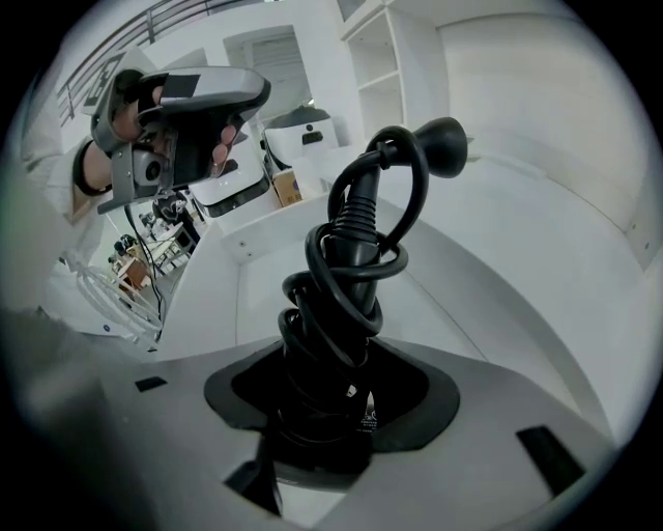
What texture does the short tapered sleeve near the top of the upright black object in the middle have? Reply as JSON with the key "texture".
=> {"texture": "ribbed"}
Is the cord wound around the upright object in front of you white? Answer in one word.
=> No
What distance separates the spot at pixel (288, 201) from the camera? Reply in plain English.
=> The spot at pixel (288, 201) appears at a camera distance of 0.907 metres.
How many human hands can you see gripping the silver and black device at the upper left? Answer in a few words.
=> Just one hand
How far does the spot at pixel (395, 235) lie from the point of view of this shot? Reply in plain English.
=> Looking through the camera, the spot at pixel (395, 235) is about 0.098 metres away.
